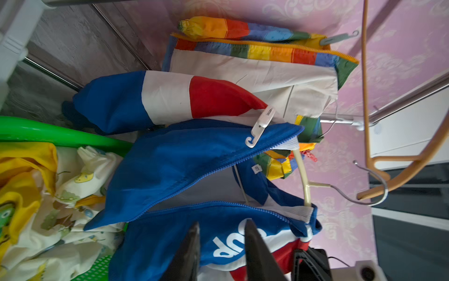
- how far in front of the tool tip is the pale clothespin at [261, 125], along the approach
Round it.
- ~5in
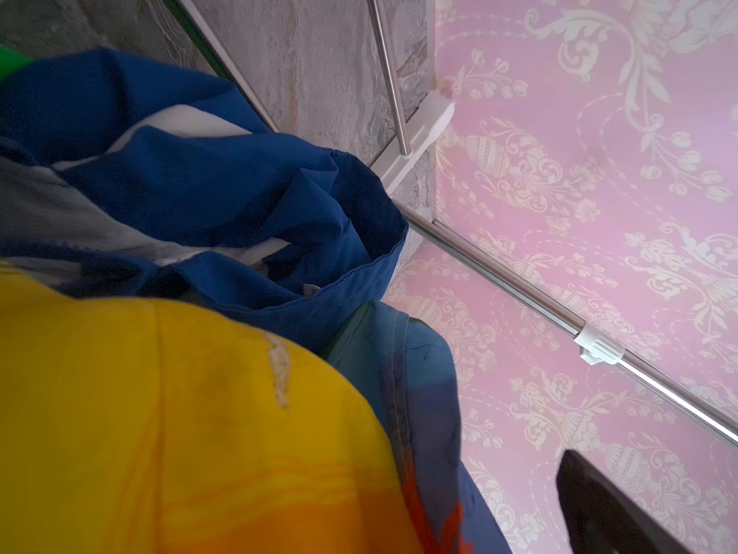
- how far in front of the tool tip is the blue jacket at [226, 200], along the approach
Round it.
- ~5in
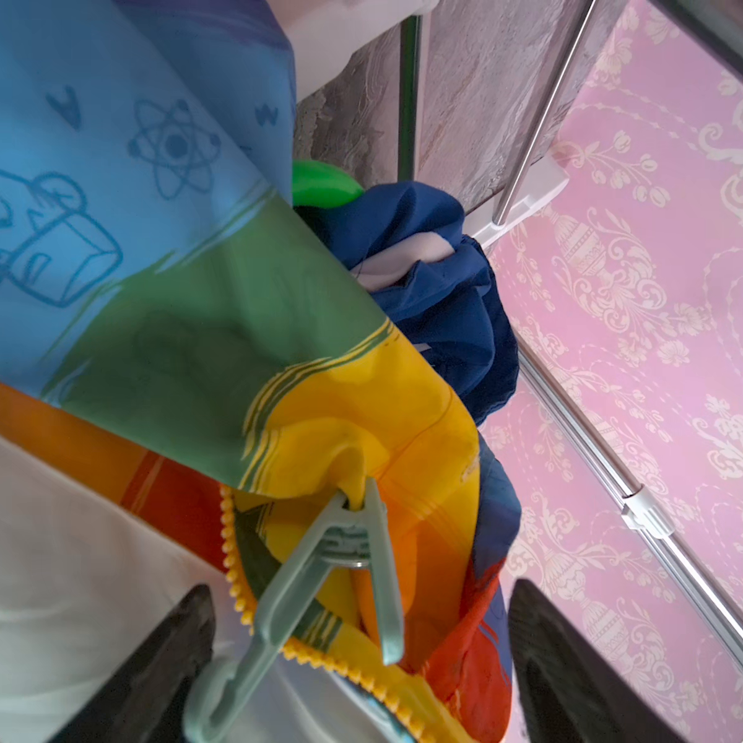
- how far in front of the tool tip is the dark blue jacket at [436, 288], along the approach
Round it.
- ~6in
